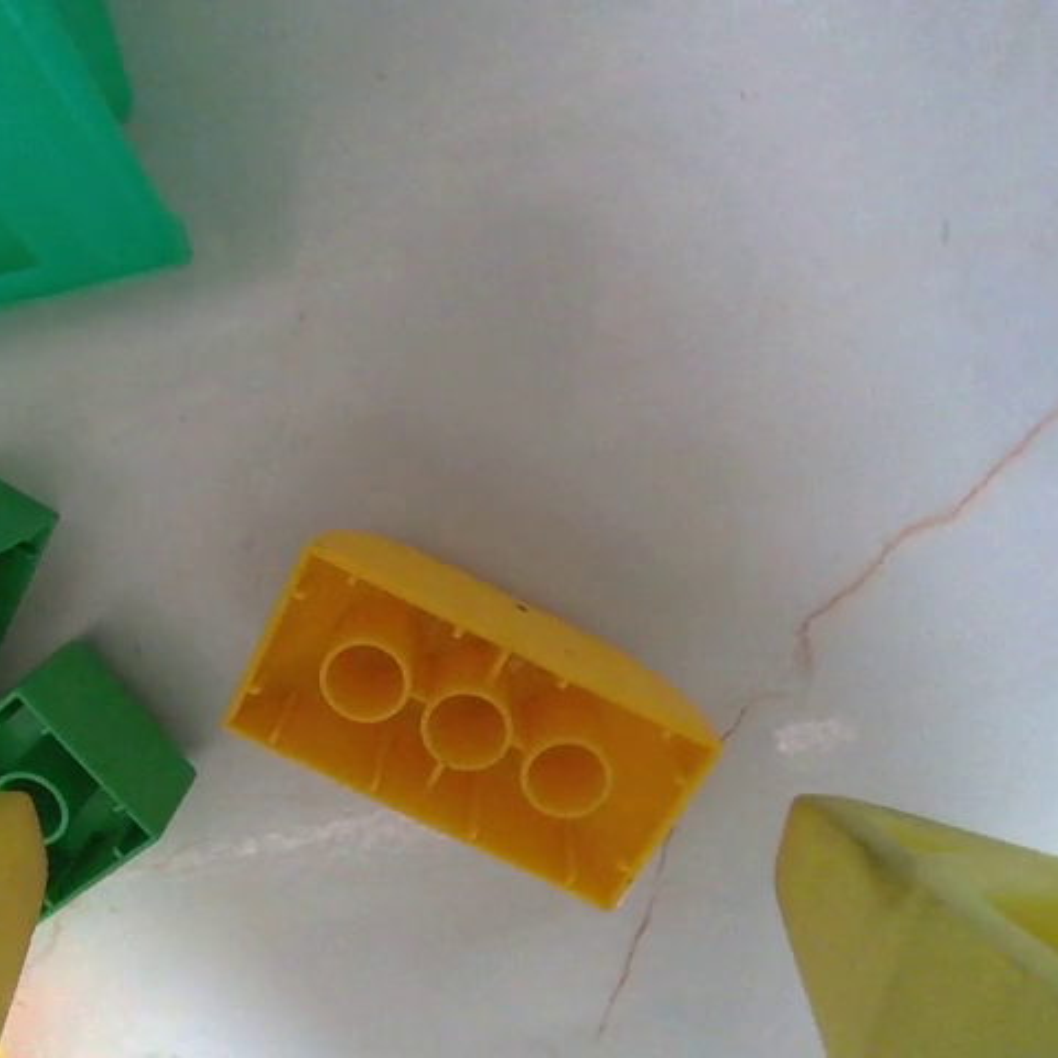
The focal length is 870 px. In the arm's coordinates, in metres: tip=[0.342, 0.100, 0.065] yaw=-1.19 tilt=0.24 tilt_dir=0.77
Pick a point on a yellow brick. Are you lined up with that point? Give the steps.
Yellow brick: at (472, 715)
Going straight down, the gripper lands at: (431, 721)
Offset right in the image ≈ 0.006 m
Offset up in the image ≈ -0.002 m
Image right, in the arm's axes = (cos(yaw), sin(yaw)) = (cos(-1.19), sin(-1.19)) = (0.372, -0.928)
Image up, in the arm's axes = (-sin(yaw), cos(yaw)) = (0.928, 0.372)
Move = offset right * image right + offset up * image up = 0.006 * (0.372, -0.928) + (-0.002) * (0.928, 0.372) = (0.000, -0.006) m
New position = tip + move = (0.342, 0.100) + (0.000, -0.006) = (0.342, 0.094) m
Length of the move = sqrt(0.000^2 + (-0.006)^2) = 0.006 m
Lined up (within 0.02 m)? 0.006 < 0.02, so yes
